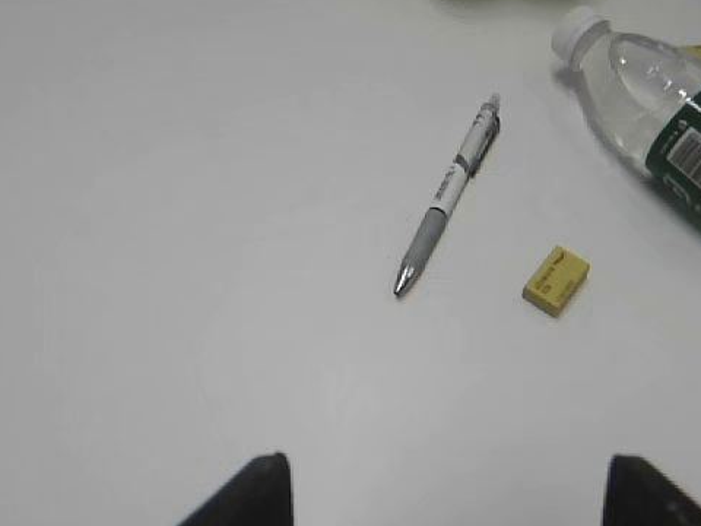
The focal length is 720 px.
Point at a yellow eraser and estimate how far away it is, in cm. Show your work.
Pixel: (557, 279)
Endpoints: (537, 306), (577, 254)
Apparent size = √((577 - 537)² + (306 - 254)²) = 66 px
Real size ≈ 3.5 cm
Depth = focal length × real size / apparent size = 720 × 3.5 / 66 = 38.2 cm
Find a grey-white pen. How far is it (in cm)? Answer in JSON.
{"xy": [450, 193], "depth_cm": 39.6}
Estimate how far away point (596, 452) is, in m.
0.338
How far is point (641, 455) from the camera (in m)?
0.338
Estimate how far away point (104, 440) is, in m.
0.339
